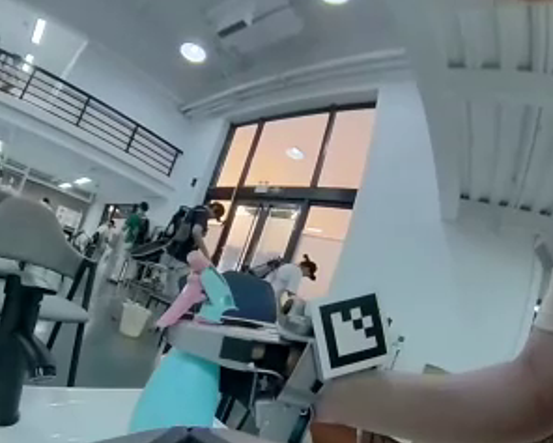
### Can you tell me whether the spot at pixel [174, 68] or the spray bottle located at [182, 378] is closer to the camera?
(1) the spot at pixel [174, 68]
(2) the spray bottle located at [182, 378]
2

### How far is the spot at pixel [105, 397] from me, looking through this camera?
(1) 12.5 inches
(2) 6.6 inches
1

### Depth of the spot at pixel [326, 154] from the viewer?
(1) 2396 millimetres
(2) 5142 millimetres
2

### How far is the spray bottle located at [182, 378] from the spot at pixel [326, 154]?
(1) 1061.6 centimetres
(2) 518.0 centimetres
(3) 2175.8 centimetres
2

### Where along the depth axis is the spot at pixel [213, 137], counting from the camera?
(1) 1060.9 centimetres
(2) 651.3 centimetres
2

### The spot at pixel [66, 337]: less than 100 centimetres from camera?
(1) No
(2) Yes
1

